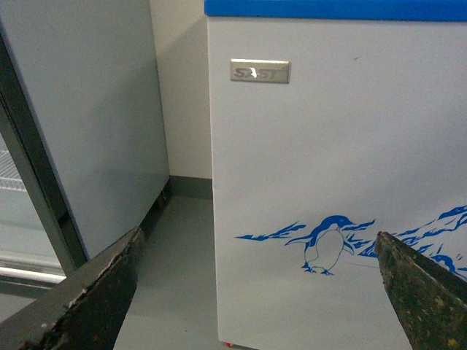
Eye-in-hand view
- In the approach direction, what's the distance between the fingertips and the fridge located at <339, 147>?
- 265 mm
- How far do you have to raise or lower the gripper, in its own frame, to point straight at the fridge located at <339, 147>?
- down 82 mm
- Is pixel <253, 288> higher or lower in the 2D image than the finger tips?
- lower
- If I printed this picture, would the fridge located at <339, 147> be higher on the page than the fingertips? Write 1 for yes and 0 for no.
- 1
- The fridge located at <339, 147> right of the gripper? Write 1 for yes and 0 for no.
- 1
